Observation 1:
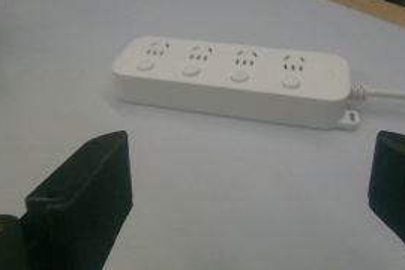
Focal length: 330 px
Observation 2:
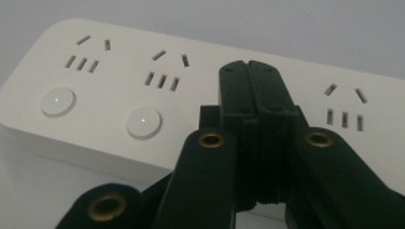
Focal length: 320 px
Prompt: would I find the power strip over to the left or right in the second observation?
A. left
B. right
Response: A

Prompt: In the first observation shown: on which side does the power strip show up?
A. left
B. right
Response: B

